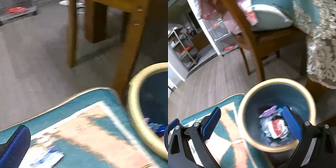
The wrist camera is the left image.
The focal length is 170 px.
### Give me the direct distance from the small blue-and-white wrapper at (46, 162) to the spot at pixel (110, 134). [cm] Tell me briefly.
Close to 12.4 centimetres.

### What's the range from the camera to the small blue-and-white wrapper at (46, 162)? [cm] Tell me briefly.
26.0 centimetres or so.

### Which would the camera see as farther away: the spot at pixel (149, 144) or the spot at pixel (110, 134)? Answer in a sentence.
The farther one is the spot at pixel (110, 134).

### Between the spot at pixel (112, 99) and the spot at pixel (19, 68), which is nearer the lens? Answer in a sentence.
The spot at pixel (112, 99) is nearer the lens.

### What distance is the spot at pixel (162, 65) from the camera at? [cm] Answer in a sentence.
That's 38.0 centimetres.

